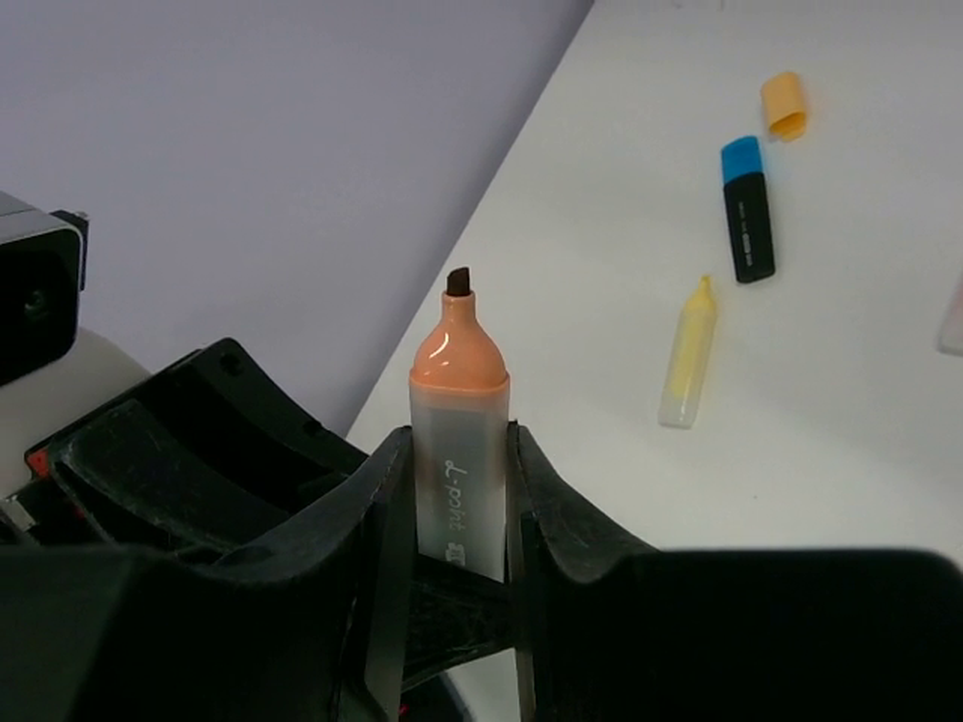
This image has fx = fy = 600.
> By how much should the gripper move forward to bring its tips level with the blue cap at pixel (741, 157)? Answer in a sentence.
Depth-wise, along the approach, the blue cap at pixel (741, 157) lies in front of the fingers by 27.9 cm.
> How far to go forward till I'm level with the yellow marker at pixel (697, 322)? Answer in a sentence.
The approach depth from the fingertips to the yellow marker at pixel (697, 322) is about 18.4 cm.
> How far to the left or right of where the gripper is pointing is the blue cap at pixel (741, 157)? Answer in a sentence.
To line the gripper up with the blue cap at pixel (741, 157), it needs to move 17.8 cm right.
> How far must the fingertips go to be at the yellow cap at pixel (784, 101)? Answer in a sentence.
The straight-line distance between the gripper tips and the yellow cap at pixel (784, 101) is 36.3 cm.
